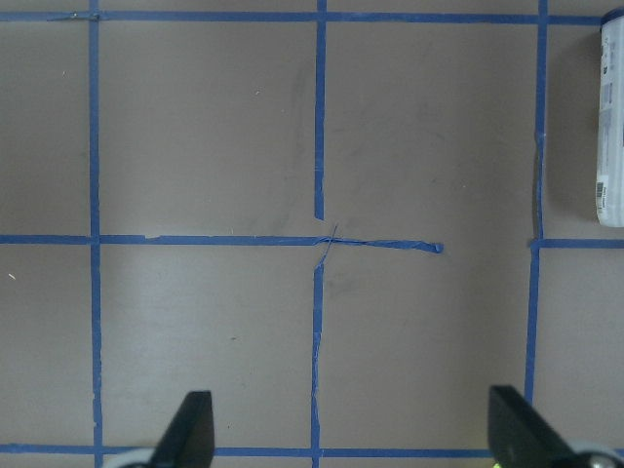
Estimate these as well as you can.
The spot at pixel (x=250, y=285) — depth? Approx. 50 cm
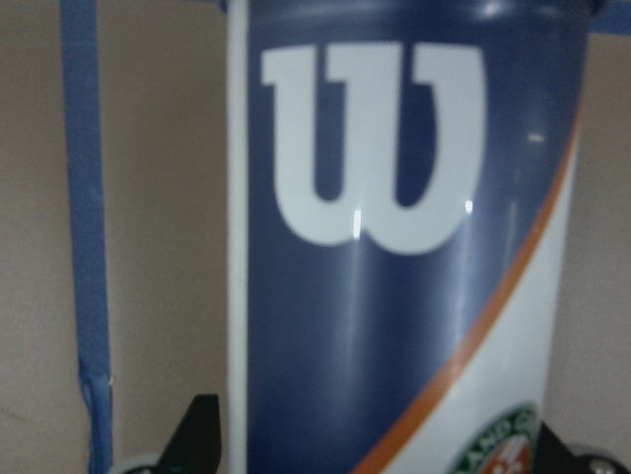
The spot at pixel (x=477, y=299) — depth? Approx. 8 cm
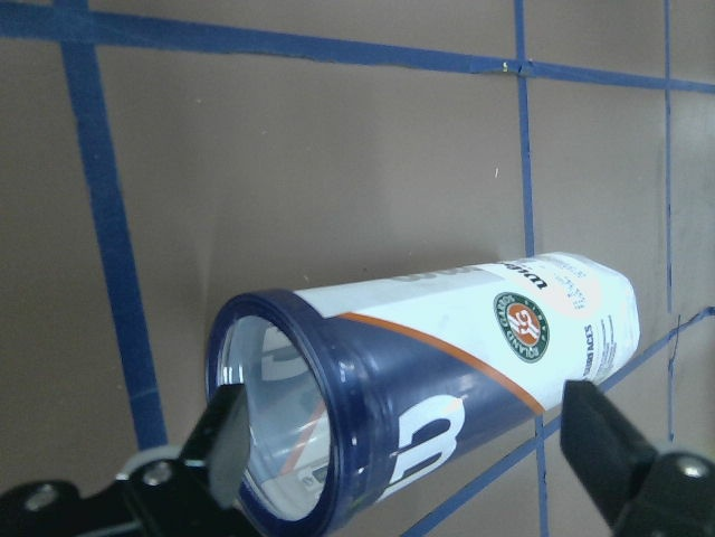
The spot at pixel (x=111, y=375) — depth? Approx. 17 cm
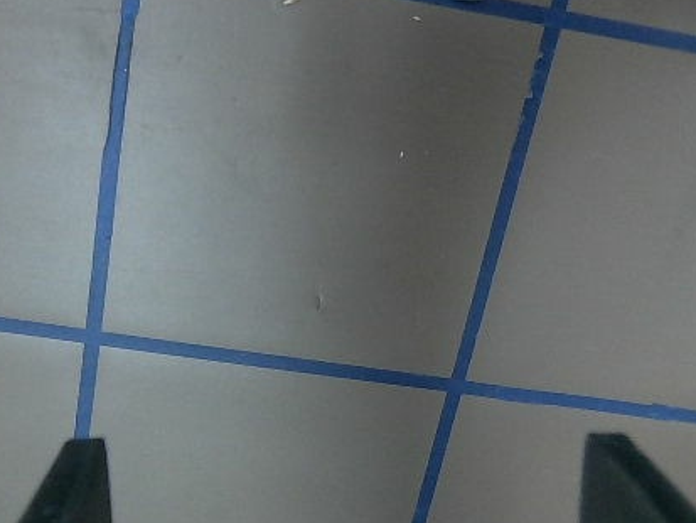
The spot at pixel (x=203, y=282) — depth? Approx. 49 cm
